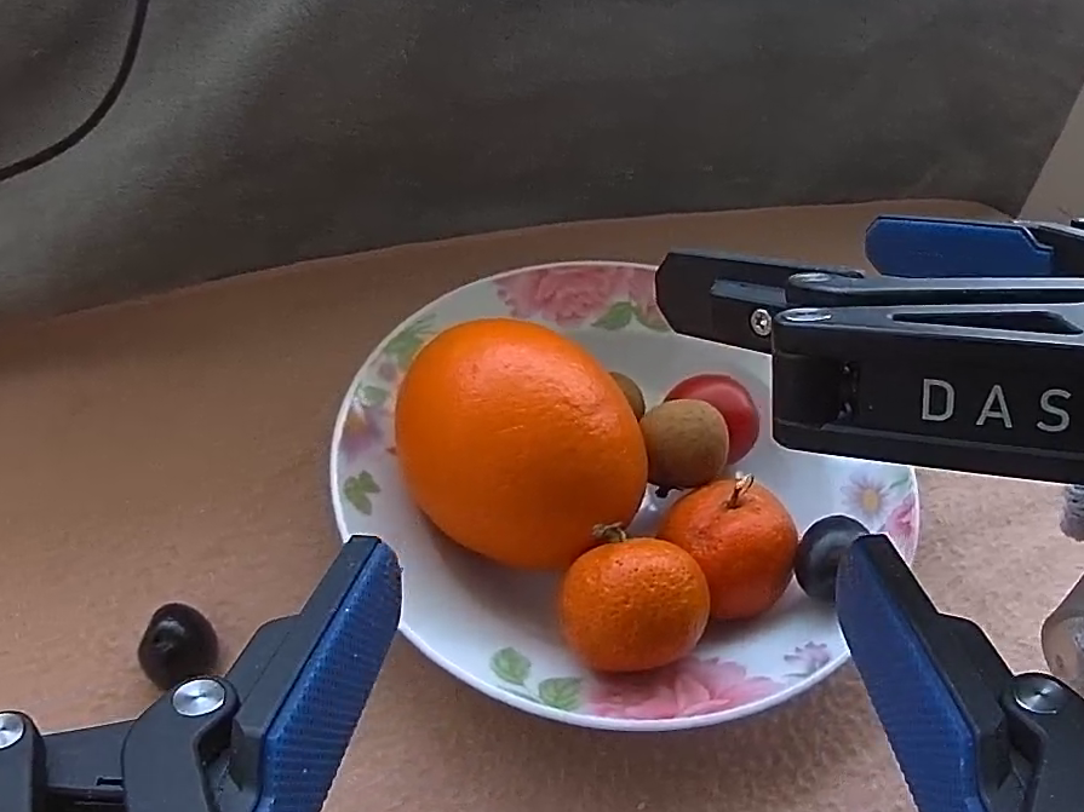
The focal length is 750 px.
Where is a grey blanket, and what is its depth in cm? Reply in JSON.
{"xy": [414, 23], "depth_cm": 23.2}
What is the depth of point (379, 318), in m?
0.279
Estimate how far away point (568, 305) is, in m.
0.278
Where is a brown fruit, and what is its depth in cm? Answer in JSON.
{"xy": [683, 433], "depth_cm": 21.0}
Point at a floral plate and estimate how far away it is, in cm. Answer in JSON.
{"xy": [482, 618], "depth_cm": 18.3}
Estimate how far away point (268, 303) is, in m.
0.274
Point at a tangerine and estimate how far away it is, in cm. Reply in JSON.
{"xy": [522, 450], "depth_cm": 18.1}
